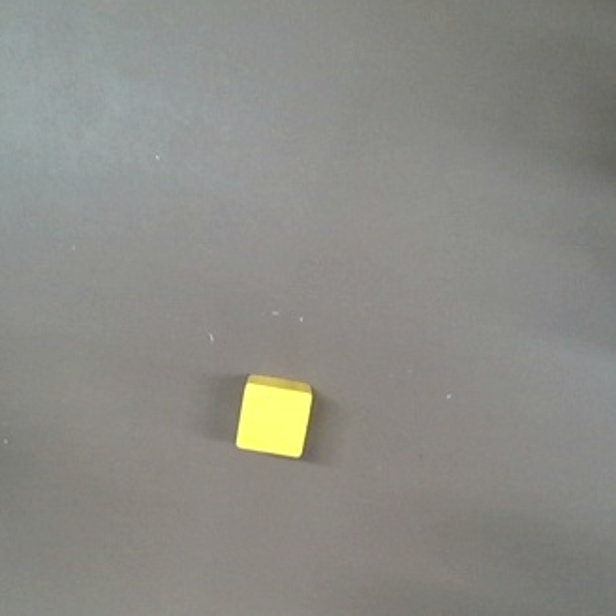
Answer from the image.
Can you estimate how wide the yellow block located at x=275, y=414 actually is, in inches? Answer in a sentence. The true width of the yellow block located at x=275, y=414 is 2.0 in.
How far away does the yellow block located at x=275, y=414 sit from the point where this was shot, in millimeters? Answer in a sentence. The camera is separated from the yellow block located at x=275, y=414 by 540 mm.
